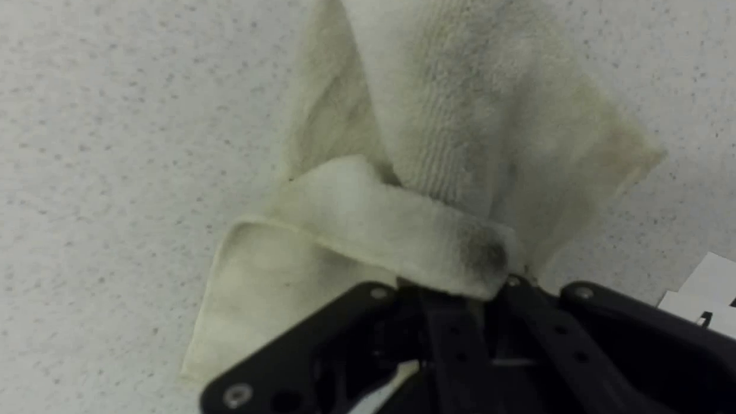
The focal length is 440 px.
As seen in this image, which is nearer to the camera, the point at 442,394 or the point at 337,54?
the point at 442,394

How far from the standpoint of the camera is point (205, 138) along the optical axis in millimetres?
177

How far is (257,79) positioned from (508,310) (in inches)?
4.92

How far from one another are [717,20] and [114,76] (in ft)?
0.813

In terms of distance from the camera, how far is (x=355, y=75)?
0.163 m

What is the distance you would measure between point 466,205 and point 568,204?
3.19 inches

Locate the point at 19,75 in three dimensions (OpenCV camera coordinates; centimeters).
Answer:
(-12.8, -4.8, 15.9)

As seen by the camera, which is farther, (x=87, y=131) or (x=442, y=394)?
(x=87, y=131)

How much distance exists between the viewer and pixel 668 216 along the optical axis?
226mm

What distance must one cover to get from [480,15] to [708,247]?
0.195 meters

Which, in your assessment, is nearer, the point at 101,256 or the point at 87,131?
the point at 87,131

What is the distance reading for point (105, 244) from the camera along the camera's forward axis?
0.623 feet

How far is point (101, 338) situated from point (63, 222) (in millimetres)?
62

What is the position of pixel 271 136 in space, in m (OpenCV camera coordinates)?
(-0.040, -0.029, 0.180)

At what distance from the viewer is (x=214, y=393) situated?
0.085 metres

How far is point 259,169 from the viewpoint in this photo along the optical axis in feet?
0.608

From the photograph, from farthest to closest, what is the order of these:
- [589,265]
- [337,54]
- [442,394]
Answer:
[589,265] > [337,54] > [442,394]

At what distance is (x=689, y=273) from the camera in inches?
9.62

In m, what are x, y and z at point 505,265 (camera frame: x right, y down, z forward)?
(0.041, 0.018, 0.130)

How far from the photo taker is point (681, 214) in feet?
0.743

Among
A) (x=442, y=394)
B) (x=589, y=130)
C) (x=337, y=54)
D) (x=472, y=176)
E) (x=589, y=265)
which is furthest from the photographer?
(x=589, y=265)

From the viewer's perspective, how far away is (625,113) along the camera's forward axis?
0.193 m

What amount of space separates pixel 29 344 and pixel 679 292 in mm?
339
